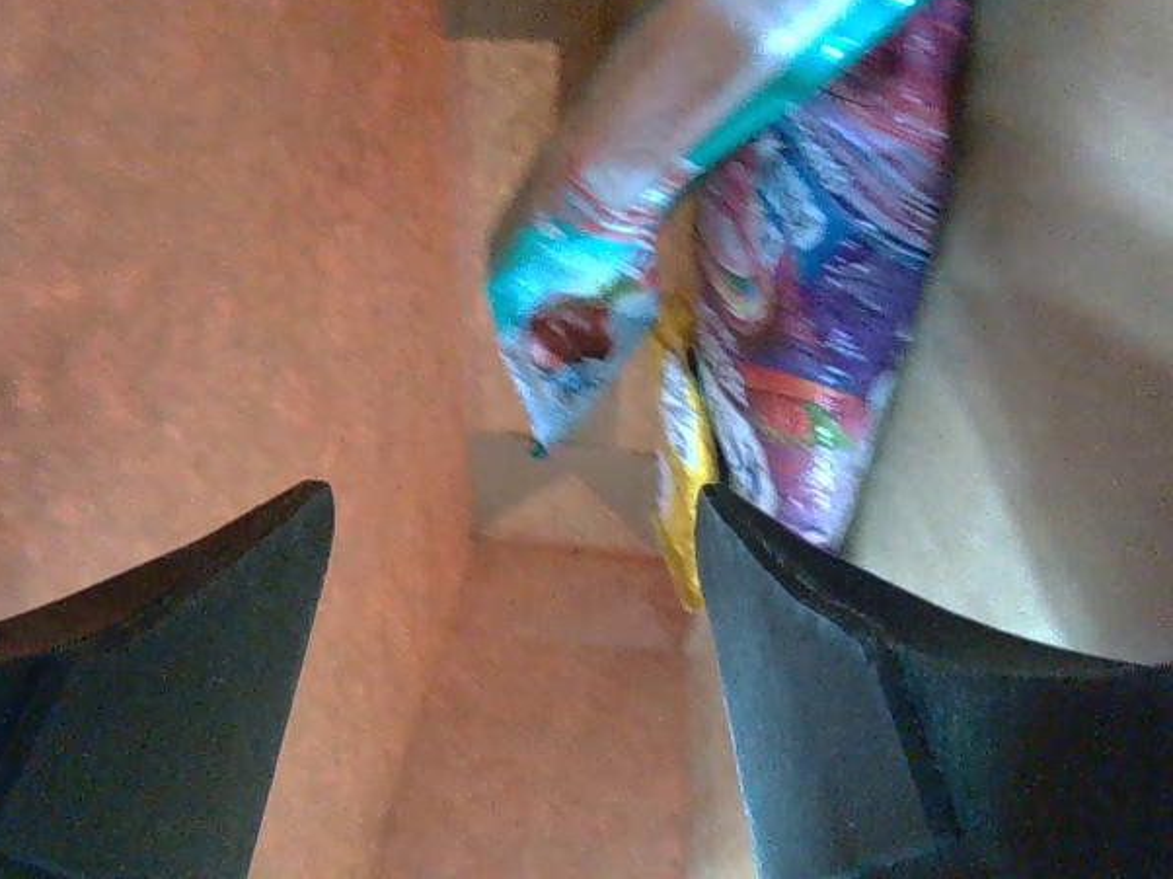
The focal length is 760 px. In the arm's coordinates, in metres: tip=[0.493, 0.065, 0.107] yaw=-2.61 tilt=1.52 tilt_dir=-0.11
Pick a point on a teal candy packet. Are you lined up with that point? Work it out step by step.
Teal candy packet: at (751, 26)
Going straight down, the gripper lands at: (977, 496)
Error right in the picture ≈ -0.044 m
Error up in the picture ≈ 0.099 m
Picture right, in the arm's axes = (cos(yaw), sin(yaw)) = (cos(-2.61), sin(-2.61)) = (-0.862, -0.507)
Picture up, in the arm's axes = (-sin(yaw), cos(yaw)) = (0.507, -0.862)
Move = error right * picture right + error up * picture up = -0.044 * (-0.862, -0.507) + 0.099 * (0.507, -0.862) = (0.088, -0.063) m
Goal = tip + move = (0.493, 0.065) + (0.088, -0.063) = (0.581, 0.002) m
Length of the move = sqrt(0.088^2 + (-0.063)^2) = 0.108 m
Lined up (within 0.02 m)? 0.108 >= 0.02, so no
